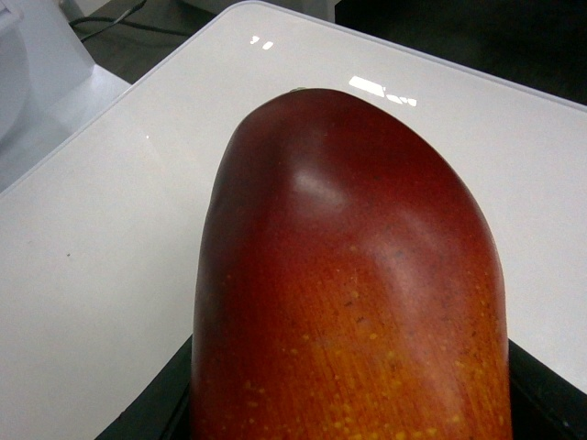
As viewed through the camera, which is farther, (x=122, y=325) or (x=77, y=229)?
(x=77, y=229)

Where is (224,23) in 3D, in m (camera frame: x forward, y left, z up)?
(0.246, 0.053, 0.138)

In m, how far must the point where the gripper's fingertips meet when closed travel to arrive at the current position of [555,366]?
0.074

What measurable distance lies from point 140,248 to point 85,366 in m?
0.057

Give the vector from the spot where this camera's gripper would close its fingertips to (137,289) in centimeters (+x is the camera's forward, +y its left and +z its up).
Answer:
(7.2, 8.7, -0.6)

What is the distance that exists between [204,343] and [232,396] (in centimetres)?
1.1

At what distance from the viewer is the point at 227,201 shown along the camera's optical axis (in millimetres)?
74

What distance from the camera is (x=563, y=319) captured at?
5.34 inches

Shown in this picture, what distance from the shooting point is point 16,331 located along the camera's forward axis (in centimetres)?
17.1

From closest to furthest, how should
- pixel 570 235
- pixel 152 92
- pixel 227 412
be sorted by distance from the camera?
pixel 227 412 < pixel 570 235 < pixel 152 92

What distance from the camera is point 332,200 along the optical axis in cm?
6.4

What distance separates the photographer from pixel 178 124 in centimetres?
21.5

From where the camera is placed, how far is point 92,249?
0.606 feet

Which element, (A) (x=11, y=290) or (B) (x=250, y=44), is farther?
(B) (x=250, y=44)

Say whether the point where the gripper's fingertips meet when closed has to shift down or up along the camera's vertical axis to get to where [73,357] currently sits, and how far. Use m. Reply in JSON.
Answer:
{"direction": "down", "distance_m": 0.036}

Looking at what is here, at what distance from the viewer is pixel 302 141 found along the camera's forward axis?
7.2cm

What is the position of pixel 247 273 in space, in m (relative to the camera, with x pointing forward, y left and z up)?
(0.063, 0.010, -0.008)

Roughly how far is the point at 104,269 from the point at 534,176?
0.207 metres

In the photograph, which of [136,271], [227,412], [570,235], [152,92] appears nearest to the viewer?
[227,412]

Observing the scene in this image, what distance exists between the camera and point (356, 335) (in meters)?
0.057

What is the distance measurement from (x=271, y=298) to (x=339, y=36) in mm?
203

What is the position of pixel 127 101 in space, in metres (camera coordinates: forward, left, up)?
(0.227, 0.109, 0.079)

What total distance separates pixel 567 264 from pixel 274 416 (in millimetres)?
142

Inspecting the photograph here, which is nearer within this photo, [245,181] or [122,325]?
[245,181]

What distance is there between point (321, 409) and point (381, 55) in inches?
8.00

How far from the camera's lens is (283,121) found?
0.252ft

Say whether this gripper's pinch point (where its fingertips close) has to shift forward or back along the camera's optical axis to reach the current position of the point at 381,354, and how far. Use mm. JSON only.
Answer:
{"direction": "back", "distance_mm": 43}
